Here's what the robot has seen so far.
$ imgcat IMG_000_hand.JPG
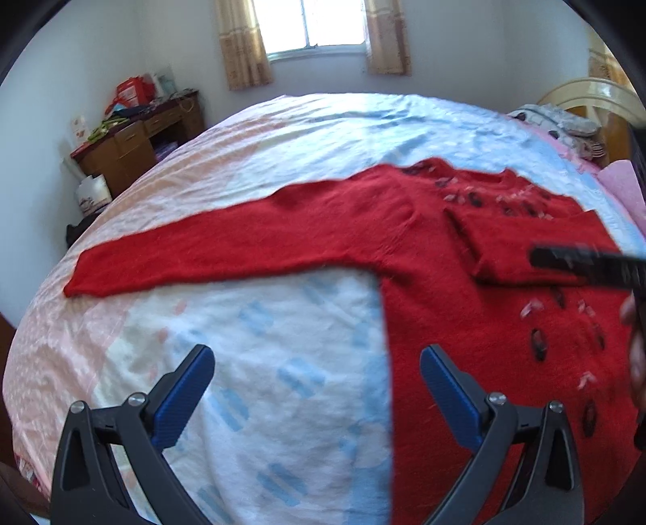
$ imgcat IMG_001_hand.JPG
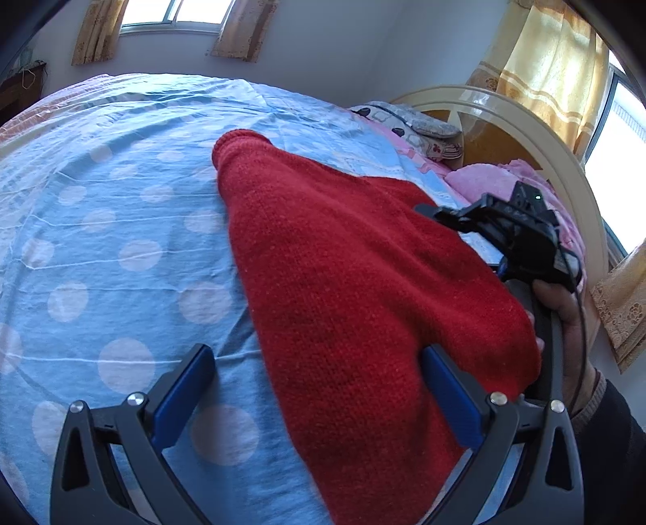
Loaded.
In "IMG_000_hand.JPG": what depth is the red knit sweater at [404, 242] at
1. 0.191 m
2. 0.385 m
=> 1.
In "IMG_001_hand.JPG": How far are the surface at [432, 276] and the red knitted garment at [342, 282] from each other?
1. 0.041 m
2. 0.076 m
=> 2.
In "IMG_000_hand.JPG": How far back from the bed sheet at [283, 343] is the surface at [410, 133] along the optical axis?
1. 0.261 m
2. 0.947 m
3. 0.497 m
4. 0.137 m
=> 1.
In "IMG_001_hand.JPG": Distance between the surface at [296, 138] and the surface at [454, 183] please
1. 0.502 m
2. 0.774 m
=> 1.
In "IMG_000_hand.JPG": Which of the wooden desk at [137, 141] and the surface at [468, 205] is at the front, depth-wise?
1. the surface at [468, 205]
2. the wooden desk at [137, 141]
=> 1.
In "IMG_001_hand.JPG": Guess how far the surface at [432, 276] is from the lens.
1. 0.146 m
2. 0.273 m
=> 1.
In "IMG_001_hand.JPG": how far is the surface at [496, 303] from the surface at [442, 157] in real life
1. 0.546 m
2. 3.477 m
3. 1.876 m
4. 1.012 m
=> 4.
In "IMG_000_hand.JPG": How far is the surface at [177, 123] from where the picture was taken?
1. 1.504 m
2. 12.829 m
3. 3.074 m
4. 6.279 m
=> 1.
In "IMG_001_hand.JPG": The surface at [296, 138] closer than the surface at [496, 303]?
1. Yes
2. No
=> 2.
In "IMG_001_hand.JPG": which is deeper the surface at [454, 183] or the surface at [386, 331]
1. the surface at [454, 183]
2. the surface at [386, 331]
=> 1.
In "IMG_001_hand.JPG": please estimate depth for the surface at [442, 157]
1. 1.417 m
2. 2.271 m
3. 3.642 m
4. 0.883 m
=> 4.
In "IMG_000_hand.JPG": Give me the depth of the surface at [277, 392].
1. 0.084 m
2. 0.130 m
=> 2.
